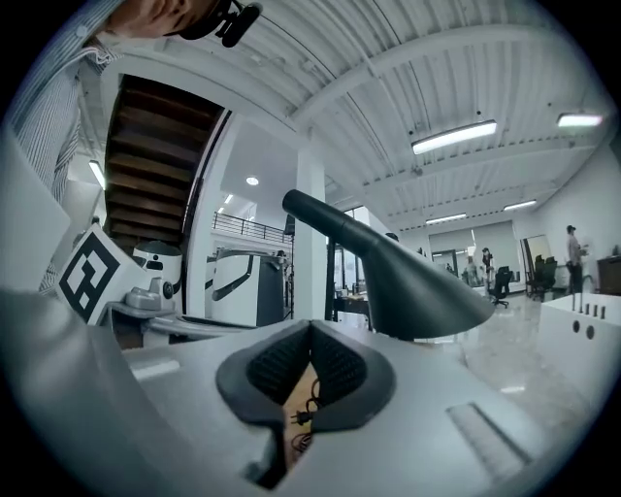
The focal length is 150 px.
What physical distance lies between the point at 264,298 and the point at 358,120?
2.342 metres

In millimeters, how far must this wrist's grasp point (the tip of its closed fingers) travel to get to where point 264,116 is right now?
1845

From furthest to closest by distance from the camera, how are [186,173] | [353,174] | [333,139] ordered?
[353,174]
[333,139]
[186,173]

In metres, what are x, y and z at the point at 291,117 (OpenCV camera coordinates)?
(-0.229, -1.468, 1.333)

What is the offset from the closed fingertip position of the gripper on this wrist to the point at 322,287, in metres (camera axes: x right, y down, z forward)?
(0.105, 0.312, 1.190)

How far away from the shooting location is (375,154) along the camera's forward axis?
1.991 m

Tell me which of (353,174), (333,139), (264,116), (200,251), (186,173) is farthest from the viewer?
(353,174)

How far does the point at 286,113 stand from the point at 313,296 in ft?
6.512

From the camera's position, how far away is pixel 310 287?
122.7 centimetres

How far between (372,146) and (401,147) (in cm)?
46.1

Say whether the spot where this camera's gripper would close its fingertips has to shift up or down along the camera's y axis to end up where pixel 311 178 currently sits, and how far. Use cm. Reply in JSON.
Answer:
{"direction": "up", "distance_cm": 77.3}

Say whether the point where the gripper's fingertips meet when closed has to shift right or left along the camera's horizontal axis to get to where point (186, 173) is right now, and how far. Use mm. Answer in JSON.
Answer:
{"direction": "left", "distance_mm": 1582}

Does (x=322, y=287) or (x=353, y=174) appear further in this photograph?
(x=353, y=174)

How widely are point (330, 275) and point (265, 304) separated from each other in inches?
54.03

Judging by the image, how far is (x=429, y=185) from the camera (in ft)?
8.268

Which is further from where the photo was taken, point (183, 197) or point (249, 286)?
point (183, 197)

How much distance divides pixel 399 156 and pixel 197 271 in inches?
115.43

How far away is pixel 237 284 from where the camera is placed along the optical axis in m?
1.217

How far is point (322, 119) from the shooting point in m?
1.476

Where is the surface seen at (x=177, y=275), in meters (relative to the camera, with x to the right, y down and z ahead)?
(-1.418, 0.292, 1.210)

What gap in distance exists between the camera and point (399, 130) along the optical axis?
1483 mm

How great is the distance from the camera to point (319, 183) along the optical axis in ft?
4.977

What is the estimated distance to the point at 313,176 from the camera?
4.800ft

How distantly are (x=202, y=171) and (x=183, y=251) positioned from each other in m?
1.356

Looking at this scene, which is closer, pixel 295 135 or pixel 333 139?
pixel 295 135

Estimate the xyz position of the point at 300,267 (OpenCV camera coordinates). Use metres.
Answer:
(-0.106, 0.184, 1.340)

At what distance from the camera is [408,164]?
207.5 cm
